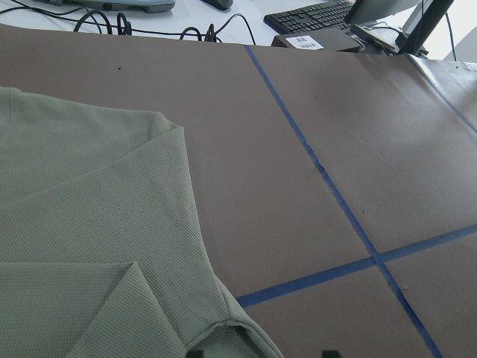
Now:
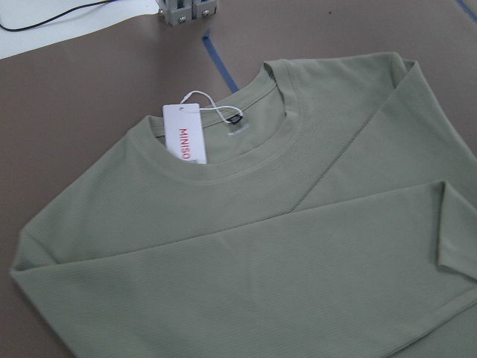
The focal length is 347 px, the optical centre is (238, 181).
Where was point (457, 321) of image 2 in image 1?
out of view
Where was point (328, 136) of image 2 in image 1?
[14, 180]
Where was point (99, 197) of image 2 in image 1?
out of view
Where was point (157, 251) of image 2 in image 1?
out of view
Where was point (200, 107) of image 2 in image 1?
out of view
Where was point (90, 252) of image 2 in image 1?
out of view
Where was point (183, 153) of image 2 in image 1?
out of view
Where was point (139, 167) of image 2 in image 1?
out of view
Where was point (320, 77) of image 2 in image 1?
[55, 119]
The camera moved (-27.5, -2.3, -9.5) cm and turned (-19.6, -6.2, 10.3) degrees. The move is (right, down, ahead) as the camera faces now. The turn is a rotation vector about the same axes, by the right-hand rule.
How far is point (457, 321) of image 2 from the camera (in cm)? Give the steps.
Match in image 1: out of view, so can't triangulate
Depth by eye ≈ 34.0 cm
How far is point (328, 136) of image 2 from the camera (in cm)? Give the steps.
Match in image 1: (14, 180)
Lens distortion: small
Corrected for the turn = (14, 180) rotated by (19.6, 6.2, -10.3) degrees = (49, 98)
Parallax in x = 49 - 328 = -279 px
Pixels from centre = 49 - 238 = -189 px
Depth = (focal length × move right - pixels from centre × move ahead) / parallax = (347 × (-27.5) - (-189) × (-9.5)) / (-279) = (-9542.5 - 1795.5) / (-279) = -11338 / (-279) = 40.6 cm
